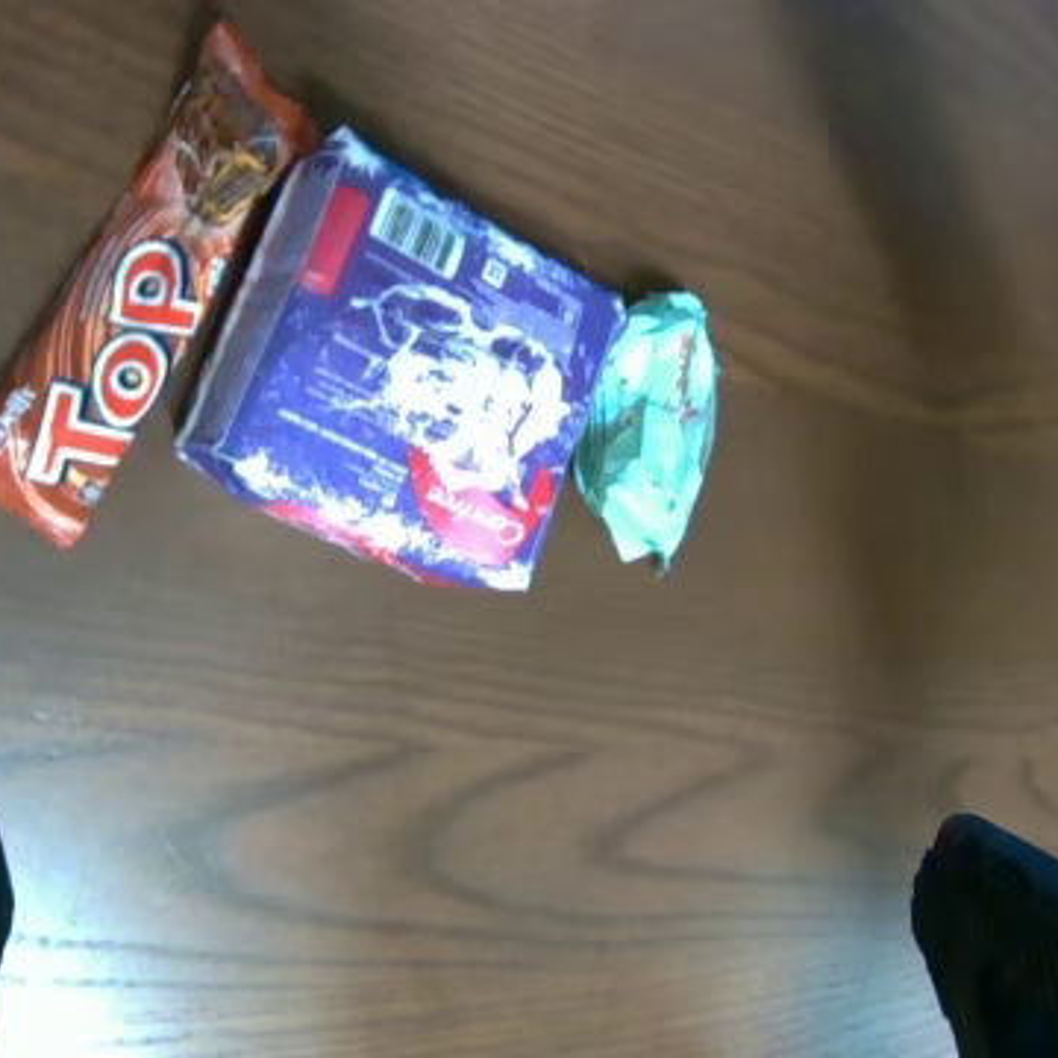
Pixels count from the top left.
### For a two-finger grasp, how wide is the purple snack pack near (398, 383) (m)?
about 0.129 metres

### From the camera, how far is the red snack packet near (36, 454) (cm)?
about 30.2 centimetres

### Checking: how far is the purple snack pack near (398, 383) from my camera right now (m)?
about 0.317 metres

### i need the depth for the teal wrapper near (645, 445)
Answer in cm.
about 38.3 centimetres

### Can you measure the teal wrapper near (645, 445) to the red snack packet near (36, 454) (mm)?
about 223 millimetres

